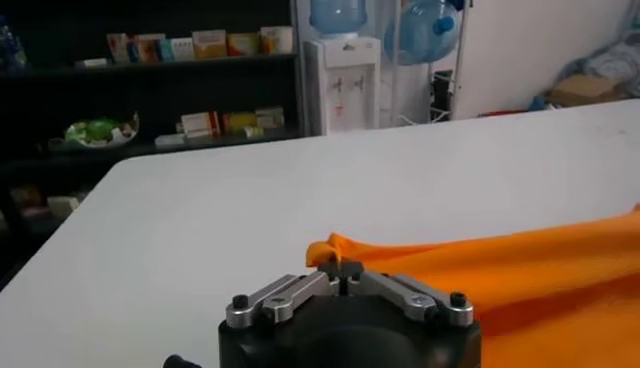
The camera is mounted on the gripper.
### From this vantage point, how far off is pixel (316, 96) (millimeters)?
approx. 1546 millimeters

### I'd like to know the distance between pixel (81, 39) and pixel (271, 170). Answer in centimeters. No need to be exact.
approx. 160 centimeters

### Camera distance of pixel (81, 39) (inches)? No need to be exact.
approx. 60 inches

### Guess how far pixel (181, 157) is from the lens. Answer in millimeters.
approx. 563 millimeters

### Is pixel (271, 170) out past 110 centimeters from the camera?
no

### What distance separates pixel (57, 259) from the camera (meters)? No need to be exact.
approx. 0.34 meters

